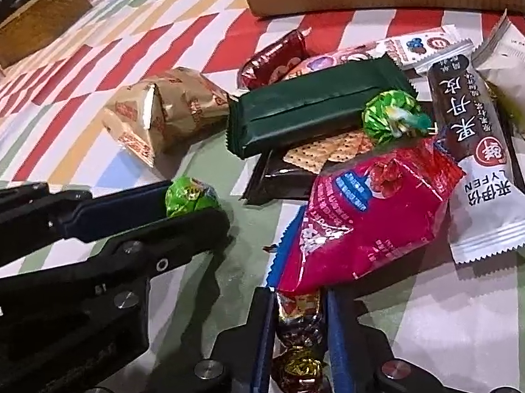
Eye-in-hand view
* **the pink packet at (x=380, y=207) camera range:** 10.8 centimeters.
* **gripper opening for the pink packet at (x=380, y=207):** 3.3 centimeters.
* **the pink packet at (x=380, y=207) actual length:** 5.6 centimeters.
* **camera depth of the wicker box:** 54.3 centimeters.
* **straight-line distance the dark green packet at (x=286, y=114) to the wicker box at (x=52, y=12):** 68.2 centimeters.
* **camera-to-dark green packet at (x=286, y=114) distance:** 16.8 centimeters.
